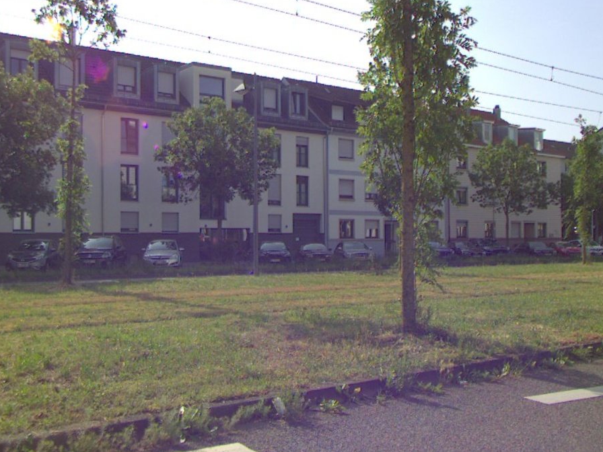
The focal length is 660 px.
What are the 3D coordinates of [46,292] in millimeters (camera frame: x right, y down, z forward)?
(-5155, 1301, 12893)

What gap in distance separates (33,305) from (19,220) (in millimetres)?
28139

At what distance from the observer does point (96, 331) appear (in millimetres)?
7635

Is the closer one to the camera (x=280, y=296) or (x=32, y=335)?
(x=32, y=335)

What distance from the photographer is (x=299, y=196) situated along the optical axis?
50.5m

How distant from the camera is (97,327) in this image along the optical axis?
7.70 metres

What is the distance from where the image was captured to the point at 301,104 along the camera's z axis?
50.5 m

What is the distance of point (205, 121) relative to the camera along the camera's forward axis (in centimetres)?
3414

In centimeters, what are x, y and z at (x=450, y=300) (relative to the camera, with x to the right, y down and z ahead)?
(243, 120, 1139)

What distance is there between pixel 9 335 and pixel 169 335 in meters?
1.81

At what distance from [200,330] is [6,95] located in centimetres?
1939

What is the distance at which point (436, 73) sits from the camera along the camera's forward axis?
832 cm

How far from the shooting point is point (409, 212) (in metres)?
8.70

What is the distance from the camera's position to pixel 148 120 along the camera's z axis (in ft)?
136

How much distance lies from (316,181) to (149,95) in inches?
589

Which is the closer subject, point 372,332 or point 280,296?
point 372,332

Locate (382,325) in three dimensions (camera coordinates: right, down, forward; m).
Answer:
(0.95, 1.15, 8.17)

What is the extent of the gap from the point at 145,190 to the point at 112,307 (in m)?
31.9

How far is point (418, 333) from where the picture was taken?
788 cm

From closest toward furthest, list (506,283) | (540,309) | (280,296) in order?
(540,309) → (280,296) → (506,283)

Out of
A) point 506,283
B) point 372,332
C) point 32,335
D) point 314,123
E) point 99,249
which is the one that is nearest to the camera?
point 32,335

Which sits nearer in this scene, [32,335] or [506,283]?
[32,335]

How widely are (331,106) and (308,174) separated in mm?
6449
